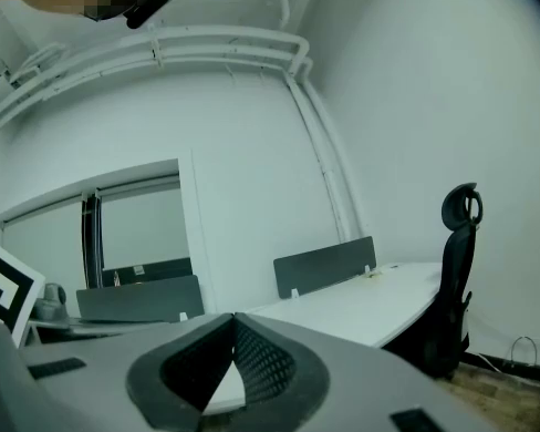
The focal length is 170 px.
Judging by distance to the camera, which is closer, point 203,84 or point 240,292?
point 240,292

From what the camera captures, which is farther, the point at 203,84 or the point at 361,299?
the point at 203,84

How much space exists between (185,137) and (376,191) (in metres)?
1.498

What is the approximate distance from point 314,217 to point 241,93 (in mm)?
1263

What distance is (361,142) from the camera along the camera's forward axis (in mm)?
1330

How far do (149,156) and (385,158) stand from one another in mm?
1689

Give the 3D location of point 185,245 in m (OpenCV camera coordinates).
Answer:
(-0.580, 0.199, 1.048)

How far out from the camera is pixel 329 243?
1242 millimetres

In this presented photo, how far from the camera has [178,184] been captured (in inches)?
44.83

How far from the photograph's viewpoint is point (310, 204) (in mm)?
1265

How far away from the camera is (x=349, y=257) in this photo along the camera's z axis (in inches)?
43.51

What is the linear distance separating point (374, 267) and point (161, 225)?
159.7 centimetres

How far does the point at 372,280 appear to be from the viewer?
0.947 meters

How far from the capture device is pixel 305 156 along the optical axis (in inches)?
54.14

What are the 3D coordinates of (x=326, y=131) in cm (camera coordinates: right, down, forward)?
(55.2, -79.4, 152.3)

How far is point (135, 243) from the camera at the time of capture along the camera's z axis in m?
0.928

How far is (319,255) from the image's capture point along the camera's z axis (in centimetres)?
103.2

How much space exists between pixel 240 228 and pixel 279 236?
264mm

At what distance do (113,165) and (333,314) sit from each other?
1.558 m

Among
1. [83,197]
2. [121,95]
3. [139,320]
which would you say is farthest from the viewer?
[121,95]

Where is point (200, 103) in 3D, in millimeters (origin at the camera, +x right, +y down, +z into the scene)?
(-534, -957, 1200)

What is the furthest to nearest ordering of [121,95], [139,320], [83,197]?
[121,95] > [83,197] > [139,320]
